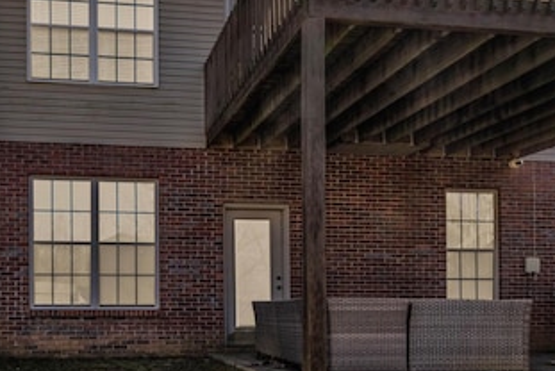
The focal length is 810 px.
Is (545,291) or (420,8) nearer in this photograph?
(420,8)

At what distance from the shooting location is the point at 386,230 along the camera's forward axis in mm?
12351

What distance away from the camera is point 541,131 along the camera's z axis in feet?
37.5

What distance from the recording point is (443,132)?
11.5m

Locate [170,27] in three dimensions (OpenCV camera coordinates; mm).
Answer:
(-1575, -2323, 11775)

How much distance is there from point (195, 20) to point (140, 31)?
83 centimetres

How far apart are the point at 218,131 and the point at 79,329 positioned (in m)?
3.38

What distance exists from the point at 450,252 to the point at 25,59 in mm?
6995

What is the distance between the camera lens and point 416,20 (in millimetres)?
6770

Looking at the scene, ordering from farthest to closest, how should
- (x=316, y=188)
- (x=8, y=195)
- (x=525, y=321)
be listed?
1. (x=8, y=195)
2. (x=525, y=321)
3. (x=316, y=188)

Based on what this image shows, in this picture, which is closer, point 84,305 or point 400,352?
point 400,352

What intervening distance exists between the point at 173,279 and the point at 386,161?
3661 millimetres

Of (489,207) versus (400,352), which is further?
(489,207)

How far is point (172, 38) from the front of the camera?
11791mm

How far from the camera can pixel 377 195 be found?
1233 centimetres

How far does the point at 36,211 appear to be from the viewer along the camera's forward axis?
11.4 meters

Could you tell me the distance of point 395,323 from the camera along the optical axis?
7429 millimetres

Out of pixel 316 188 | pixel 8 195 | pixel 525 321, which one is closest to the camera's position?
pixel 316 188

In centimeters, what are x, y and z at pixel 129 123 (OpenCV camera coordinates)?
(-214, -89, 1164)

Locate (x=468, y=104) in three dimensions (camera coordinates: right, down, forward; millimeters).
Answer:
(2276, -972, 9648)

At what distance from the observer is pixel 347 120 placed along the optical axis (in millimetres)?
10658

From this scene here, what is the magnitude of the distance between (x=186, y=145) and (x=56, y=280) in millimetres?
2657

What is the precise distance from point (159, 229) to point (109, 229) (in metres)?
0.71
